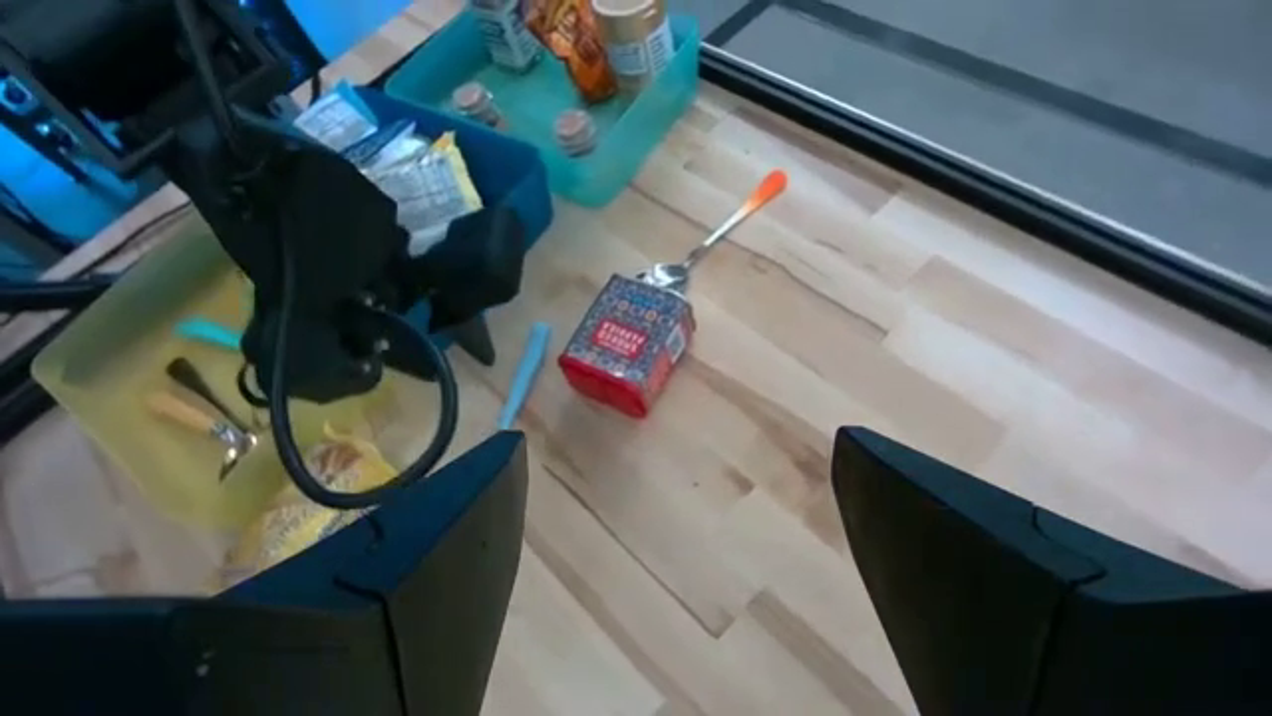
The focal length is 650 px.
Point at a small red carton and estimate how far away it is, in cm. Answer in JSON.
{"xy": [629, 341], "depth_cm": 44.2}
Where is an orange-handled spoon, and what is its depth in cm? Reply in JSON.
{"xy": [668, 275], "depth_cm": 50.3}
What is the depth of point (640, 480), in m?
0.438
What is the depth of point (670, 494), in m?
0.429
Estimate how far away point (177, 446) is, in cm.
53.3
